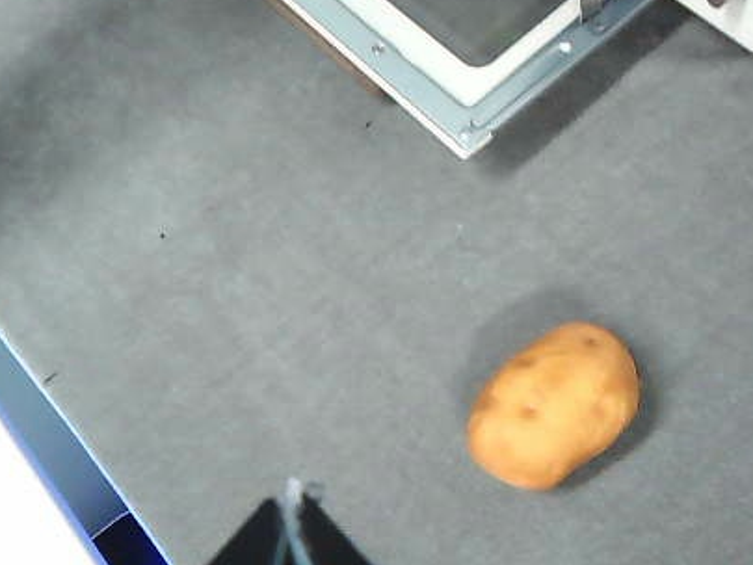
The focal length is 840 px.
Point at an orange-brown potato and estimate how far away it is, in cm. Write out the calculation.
Location: (564, 396)
Edge pixels: (478, 462), (628, 352)
Size in pixels = √((628 - 478)² + (462 - 352)²) = 186 px
True size ≈ 8.9 cm
Distance = focal length · true size / size in pixels = 840 · 8.9 / 186 = 40.2 cm
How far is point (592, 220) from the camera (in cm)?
47.6
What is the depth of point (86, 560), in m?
0.465
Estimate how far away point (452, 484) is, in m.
0.443
